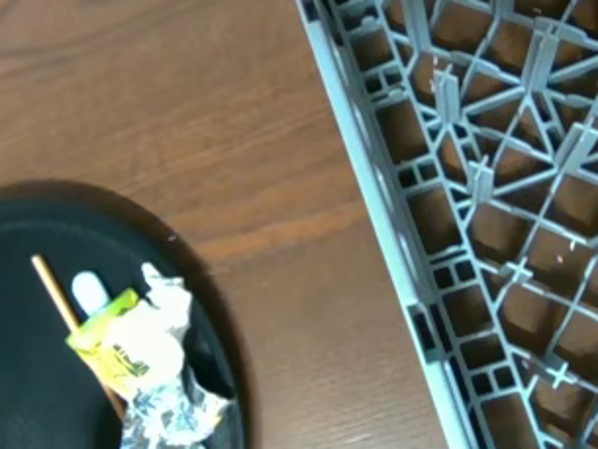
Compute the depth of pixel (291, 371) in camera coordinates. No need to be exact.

42 centimeters.

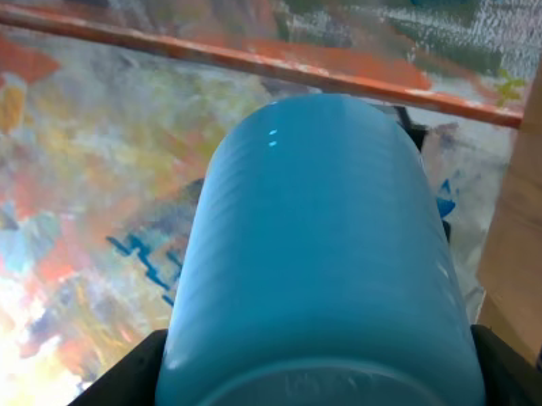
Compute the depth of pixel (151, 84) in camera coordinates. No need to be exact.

97 centimeters.

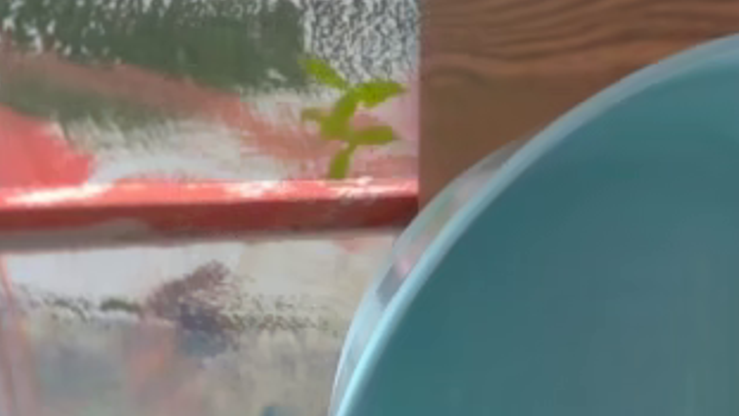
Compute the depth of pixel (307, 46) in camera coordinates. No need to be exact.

48 centimeters.

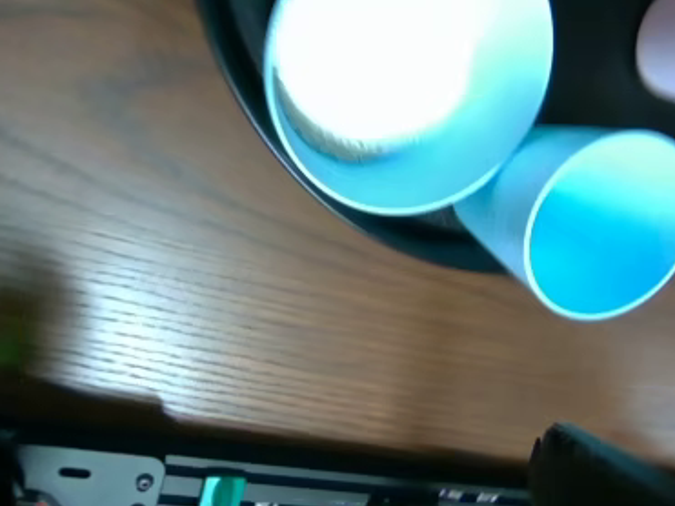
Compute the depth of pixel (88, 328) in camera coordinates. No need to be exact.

29 centimeters.

